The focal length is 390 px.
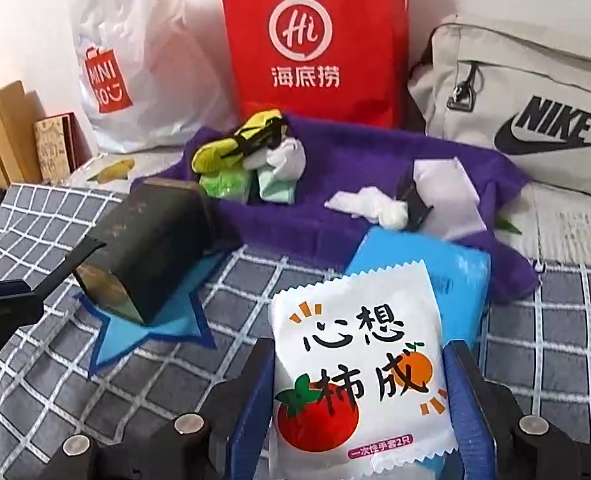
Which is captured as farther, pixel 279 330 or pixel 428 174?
pixel 428 174

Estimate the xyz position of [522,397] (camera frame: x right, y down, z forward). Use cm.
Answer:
(14.0, 10.1, 20.4)

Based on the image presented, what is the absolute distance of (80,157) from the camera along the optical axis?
0.893m

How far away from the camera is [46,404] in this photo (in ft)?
0.808

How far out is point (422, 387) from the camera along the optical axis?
10.0 centimetres

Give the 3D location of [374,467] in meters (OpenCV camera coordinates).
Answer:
(0.019, 0.060, 0.091)

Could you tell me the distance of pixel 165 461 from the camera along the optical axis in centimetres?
6.6

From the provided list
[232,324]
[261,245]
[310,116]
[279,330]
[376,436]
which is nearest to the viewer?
[376,436]

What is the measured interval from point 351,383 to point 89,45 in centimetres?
56.8

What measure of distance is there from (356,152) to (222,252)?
0.217 m

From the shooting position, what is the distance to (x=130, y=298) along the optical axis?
0.282 meters

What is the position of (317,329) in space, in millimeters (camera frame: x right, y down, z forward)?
(6, 26, 115)

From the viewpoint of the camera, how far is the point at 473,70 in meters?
0.393

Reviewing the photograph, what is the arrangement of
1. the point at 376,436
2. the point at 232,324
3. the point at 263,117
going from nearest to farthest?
the point at 376,436, the point at 232,324, the point at 263,117

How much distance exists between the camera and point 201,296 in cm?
31.9

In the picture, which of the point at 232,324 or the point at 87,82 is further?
the point at 87,82

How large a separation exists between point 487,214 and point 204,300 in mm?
248

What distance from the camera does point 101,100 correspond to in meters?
0.510

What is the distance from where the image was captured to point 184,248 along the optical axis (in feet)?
1.094

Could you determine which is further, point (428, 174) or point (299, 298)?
point (428, 174)

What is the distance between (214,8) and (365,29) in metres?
0.311

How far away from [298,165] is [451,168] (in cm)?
15.7

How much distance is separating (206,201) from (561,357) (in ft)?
1.035
